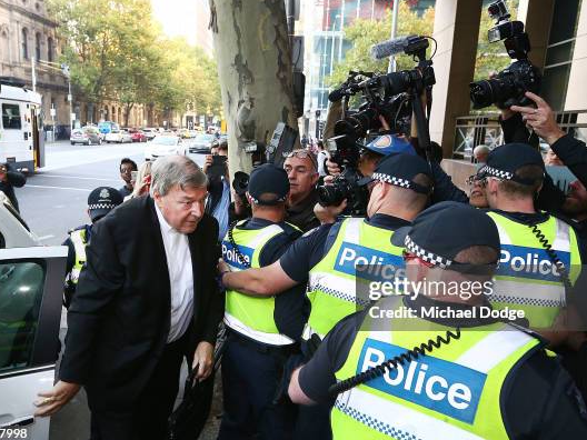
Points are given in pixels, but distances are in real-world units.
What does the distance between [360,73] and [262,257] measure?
5.83 feet

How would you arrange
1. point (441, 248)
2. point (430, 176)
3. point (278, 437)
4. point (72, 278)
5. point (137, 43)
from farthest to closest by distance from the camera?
point (137, 43) > point (72, 278) > point (278, 437) > point (430, 176) > point (441, 248)

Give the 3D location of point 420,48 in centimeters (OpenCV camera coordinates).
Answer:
(79, -106, 271)

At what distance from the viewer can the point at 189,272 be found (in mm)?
2213

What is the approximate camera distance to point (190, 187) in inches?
79.1

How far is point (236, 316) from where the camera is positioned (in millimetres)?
2375

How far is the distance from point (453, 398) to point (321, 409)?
1121mm

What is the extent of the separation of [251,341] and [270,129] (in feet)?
7.25

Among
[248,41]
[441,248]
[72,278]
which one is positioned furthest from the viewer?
[248,41]

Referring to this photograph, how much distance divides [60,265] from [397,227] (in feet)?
6.06

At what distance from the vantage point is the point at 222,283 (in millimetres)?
2327

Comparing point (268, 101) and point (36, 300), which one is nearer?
point (36, 300)

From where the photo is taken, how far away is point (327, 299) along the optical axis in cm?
193

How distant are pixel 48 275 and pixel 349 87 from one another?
7.48ft

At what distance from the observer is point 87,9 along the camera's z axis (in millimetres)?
39676

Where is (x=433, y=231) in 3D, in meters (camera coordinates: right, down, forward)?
(0.36, 0.03, 1.12)

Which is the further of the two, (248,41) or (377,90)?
(248,41)

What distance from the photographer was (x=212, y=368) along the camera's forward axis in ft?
7.64

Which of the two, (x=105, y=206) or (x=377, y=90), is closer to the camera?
(x=377, y=90)

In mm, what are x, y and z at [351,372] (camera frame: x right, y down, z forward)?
(159, 416, 1191)

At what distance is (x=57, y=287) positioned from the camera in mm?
2380

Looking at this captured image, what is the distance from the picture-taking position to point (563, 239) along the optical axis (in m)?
1.81

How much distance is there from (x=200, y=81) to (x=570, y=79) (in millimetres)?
61923
